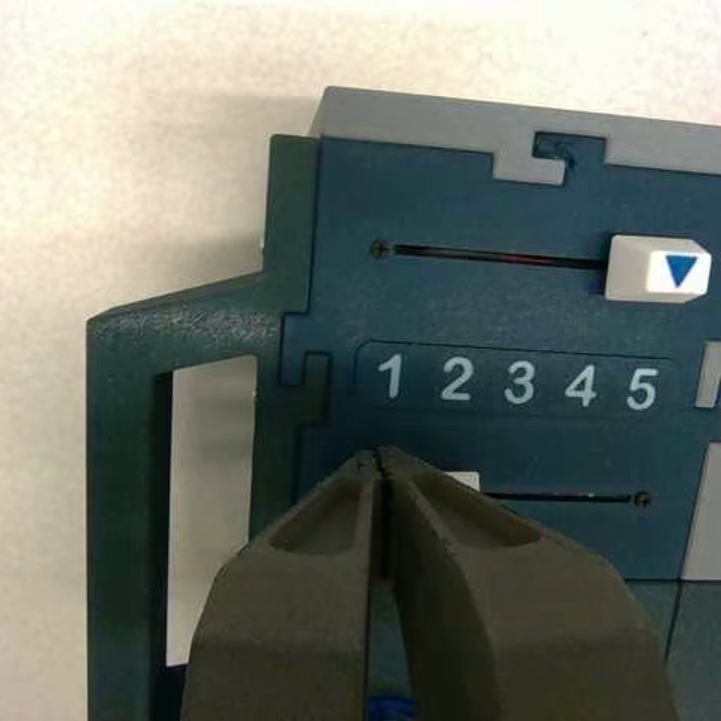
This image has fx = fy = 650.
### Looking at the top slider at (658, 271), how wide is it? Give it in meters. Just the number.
0.013

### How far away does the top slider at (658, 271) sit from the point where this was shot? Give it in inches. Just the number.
5.2

